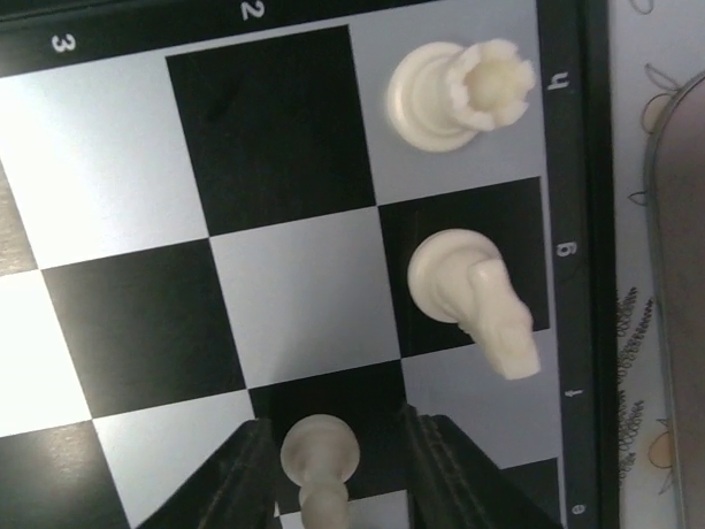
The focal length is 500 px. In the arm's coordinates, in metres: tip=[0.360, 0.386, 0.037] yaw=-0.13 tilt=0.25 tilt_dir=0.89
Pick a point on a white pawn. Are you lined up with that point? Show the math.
White pawn: at (317, 452)
Spot straight below the gripper: (347, 430)
Offset right in the image ~ -0.007 m
Offset up in the image ~ -0.003 m
Image right, in the arm's axes = (cos(yaw), sin(yaw)) = (cos(-0.13), sin(-0.13)) = (0.992, -0.130)
Image up, in the arm's axes = (-sin(yaw), cos(yaw)) = (0.130, 0.992)
Move = offset right * image right + offset up * image up = -0.007 * (0.992, -0.130) + (-0.003) * (0.130, 0.992) = (-0.007, -0.002) m
New position = tip + move = (0.360, 0.386) + (-0.007, -0.002) = (0.353, 0.384) m
Length of the move = sqrt((-0.007)**2 + (-0.002)**2) = 0.007 m
Lined up (within 0.02 m)? 0.007 < 0.02, so yes
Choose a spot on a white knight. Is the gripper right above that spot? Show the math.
White knight: at (479, 293)
Spot straight below the gripper: (347, 430)
Offset right in the image ~ 0.018 m
Offset up in the image ~ 0.035 m
Image right, in the arm's axes = (cos(yaw), sin(yaw)) = (cos(-0.13), sin(-0.13)) = (0.992, -0.130)
Image up, in the arm's axes = (-sin(yaw), cos(yaw)) = (0.130, 0.992)
Move = offset right * image right + offset up * image up = 0.018 * (0.992, -0.130) + 0.035 * (0.130, 0.992) = (0.022, 0.032) m
New position = tip + move = (0.360, 0.386) + (0.022, 0.032) = (0.382, 0.418) m
Length of the move = sqrt(0.022**2 + 0.032**2) = 0.039 m
Lined up (within 0.02 m)? 0.039 >= 0.02, so no
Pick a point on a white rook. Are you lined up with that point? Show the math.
White rook: at (454, 92)
Spot straight below the gripper: (347, 430)
Offset right in the image ~ 0.011 m
Offset up in the image ~ 0.063 m
Image right, in the arm's axes = (cos(yaw), sin(yaw)) = (cos(-0.13), sin(-0.13)) = (0.992, -0.130)
Image up, in the arm's axes = (-sin(yaw), cos(yaw)) = (0.130, 0.992)
Move = offset right * image right + offset up * image up = 0.011 * (0.992, -0.130) + 0.063 * (0.130, 0.992) = (0.019, 0.061) m
New position = tip + move = (0.360, 0.386) + (0.019, 0.061) = (0.379, 0.447) m
Length of the move = sqrt(0.019**2 + 0.061**2) = 0.064 m
Lined up (within 0.02 m)? 0.064 >= 0.02, so no
